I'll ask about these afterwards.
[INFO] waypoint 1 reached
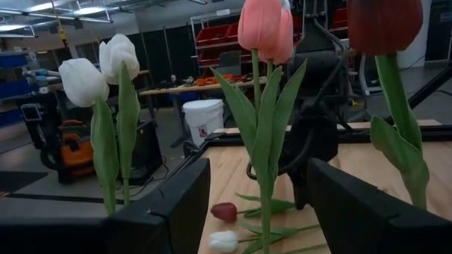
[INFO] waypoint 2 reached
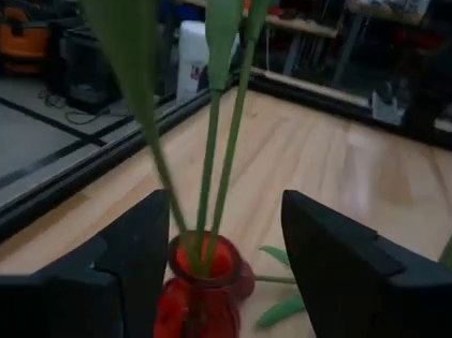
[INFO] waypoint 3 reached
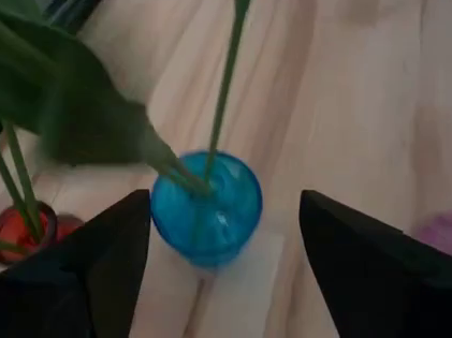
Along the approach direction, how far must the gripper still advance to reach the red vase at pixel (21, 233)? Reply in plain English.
About 6.5 centimetres along the axis.
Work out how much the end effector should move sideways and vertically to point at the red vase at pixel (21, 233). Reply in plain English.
10.7 centimetres left and 5.3 centimetres down should do it.
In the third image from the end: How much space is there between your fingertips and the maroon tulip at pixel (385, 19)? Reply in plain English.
The fingertips are 8.7 centimetres from the maroon tulip at pixel (385, 19).
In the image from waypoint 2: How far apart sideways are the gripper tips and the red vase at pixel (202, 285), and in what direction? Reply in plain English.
Should be 0.8 centimetres left.
